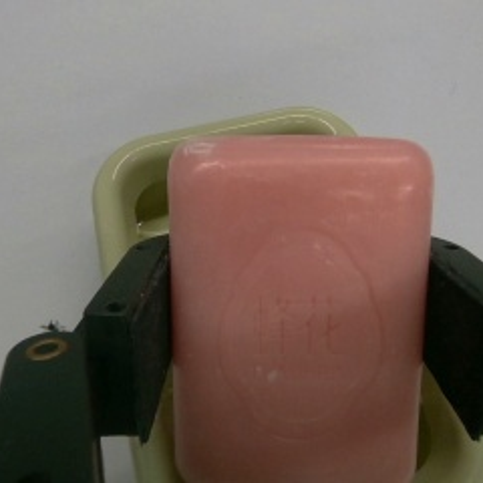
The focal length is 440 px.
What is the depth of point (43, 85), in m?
0.184
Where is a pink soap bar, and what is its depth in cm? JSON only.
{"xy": [300, 210], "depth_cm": 7.7}
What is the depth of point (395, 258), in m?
0.079
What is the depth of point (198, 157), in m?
0.079
